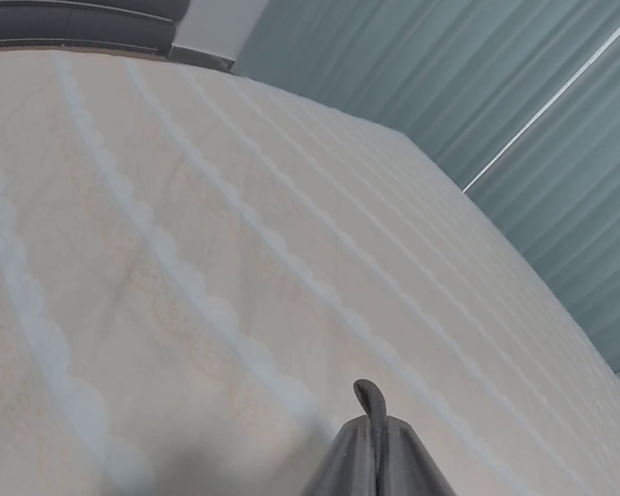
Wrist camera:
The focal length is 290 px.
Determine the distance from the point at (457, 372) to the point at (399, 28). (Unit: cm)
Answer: 156.8
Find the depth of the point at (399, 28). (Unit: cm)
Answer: 119.7
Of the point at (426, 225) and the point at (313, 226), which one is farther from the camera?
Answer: point at (426, 225)
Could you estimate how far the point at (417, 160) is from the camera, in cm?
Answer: 85.5
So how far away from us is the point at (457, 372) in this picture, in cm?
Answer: 21.2
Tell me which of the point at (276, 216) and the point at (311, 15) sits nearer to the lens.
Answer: point at (276, 216)
